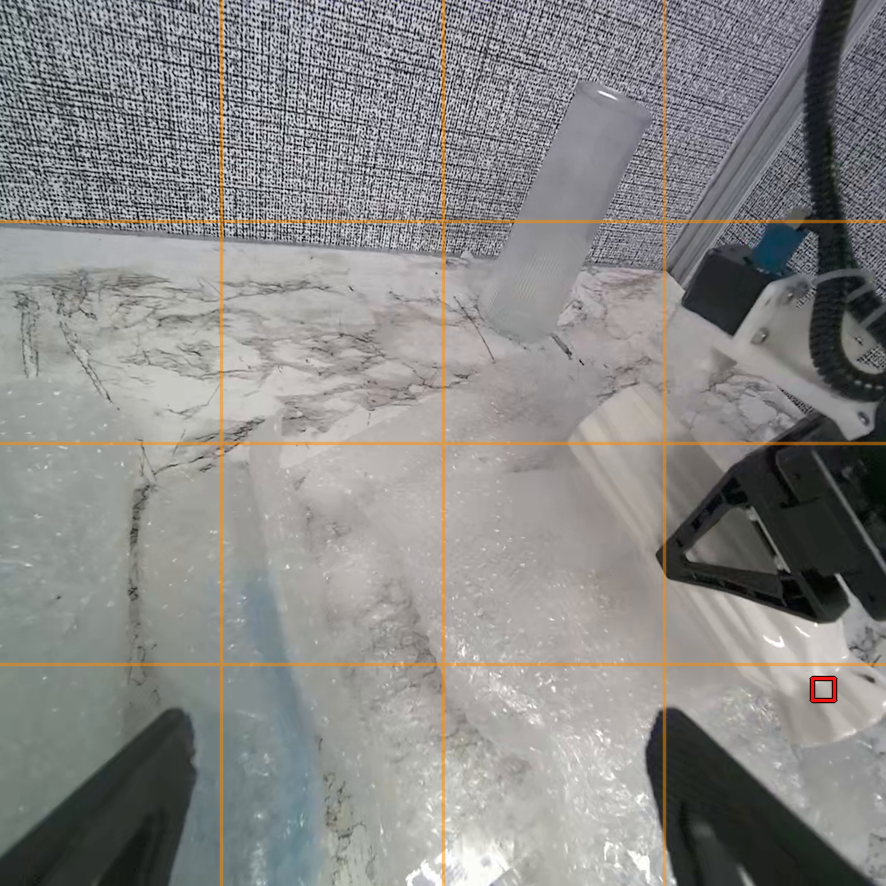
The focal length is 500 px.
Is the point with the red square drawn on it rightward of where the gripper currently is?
Yes.
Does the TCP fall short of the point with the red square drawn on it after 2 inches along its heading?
Yes.
